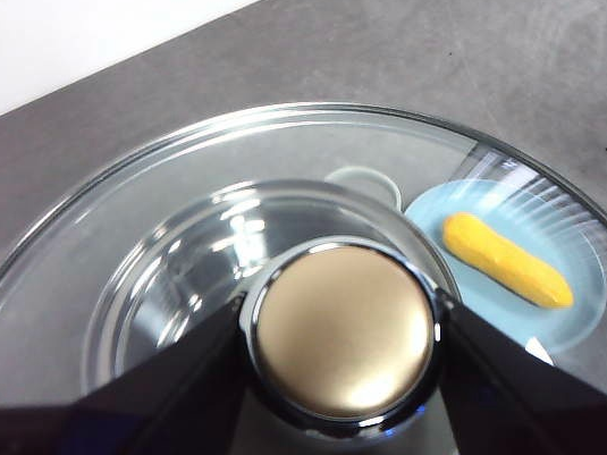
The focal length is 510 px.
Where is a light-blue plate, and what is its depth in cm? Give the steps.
Location: (521, 216)
Edge pixels: (464, 179), (575, 344)
Apparent size = √((575 − 464)² + (344 − 179)²) = 199 px
True size ≈ 19.8 cm
Distance = focal length × true size ÷ apparent size = 510 × 19.8 ÷ 199 = 50.7 cm
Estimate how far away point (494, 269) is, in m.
0.490
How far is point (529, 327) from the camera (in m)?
0.470
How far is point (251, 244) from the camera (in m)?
0.192
